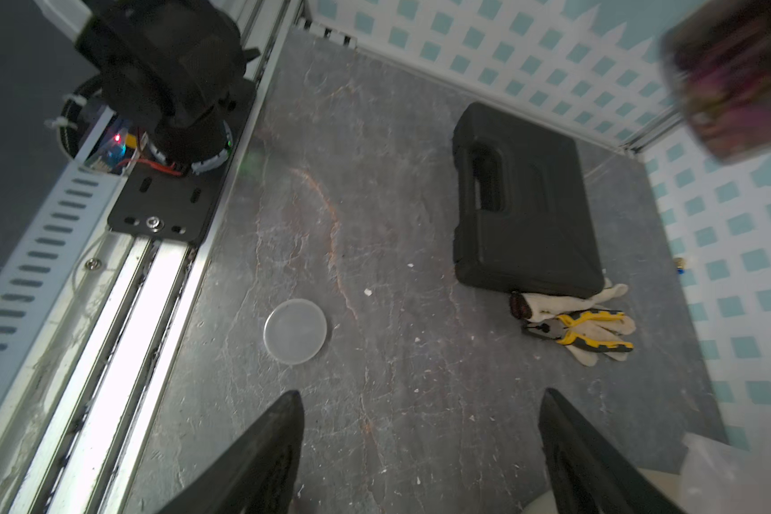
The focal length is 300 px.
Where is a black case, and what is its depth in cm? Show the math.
Location: (524, 205)
Opposite edges: (528, 121), (529, 292)
Size in the image = sqrt((529 - 528)**2 + (292 - 121)**2) = 171 px
Real size ~ 23.0 cm
Distance = focal length * real size / size in the image = 300 * 23.0 / 171 = 40.4 cm
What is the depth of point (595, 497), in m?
0.07
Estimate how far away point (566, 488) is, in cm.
8.5
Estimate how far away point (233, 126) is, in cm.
33.3
